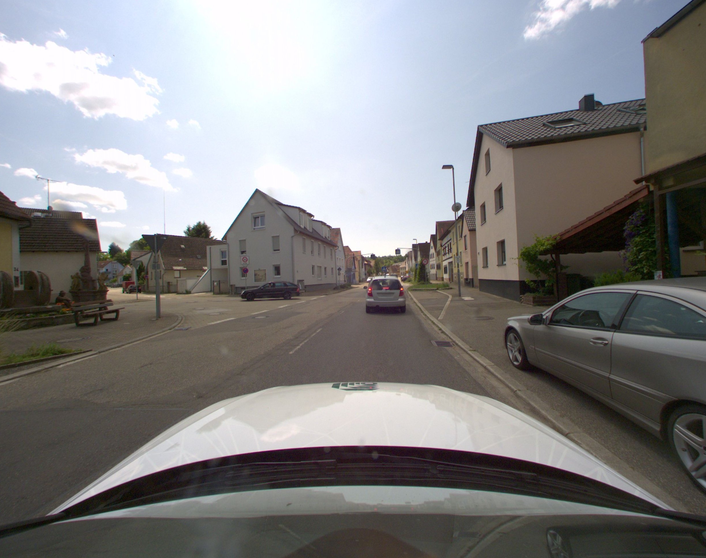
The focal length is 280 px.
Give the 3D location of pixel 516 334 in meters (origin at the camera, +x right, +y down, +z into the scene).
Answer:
(2.61, 0.87, 4.48)

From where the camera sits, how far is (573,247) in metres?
11.1

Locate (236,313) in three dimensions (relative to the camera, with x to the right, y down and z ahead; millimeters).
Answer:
(-5411, 1562, 12909)

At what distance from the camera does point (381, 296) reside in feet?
39.1

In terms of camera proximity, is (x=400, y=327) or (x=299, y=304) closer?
(x=400, y=327)

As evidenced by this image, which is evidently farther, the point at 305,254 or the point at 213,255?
the point at 213,255

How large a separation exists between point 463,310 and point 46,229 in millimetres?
31053

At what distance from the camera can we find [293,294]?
71.1ft

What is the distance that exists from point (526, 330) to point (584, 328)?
112 centimetres

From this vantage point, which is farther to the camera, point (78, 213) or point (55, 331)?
point (78, 213)

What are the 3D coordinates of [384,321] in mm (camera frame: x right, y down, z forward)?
(1103, 1475, 9757)

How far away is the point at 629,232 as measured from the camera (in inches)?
285

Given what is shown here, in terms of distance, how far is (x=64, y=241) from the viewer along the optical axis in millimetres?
21304

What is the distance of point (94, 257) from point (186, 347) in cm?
2280

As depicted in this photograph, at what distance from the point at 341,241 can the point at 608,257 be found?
1633 inches

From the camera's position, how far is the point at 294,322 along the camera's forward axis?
9.59 m

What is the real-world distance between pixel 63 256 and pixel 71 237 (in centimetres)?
186

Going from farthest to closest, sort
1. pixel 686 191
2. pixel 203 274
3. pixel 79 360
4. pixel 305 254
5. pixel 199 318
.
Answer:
1. pixel 203 274
2. pixel 305 254
3. pixel 199 318
4. pixel 686 191
5. pixel 79 360

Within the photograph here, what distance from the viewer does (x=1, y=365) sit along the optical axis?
5019mm

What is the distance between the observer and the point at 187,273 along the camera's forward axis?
4504cm

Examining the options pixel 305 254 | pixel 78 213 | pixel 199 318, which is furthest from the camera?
pixel 78 213

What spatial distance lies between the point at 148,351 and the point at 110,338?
2453 millimetres

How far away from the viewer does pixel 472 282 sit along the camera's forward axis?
83.2ft
